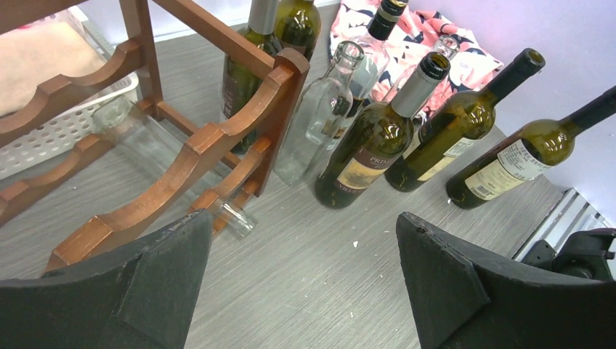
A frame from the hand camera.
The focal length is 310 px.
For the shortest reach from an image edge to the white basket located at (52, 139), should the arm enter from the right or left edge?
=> left
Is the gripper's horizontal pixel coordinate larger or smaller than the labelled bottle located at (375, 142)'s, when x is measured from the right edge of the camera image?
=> larger
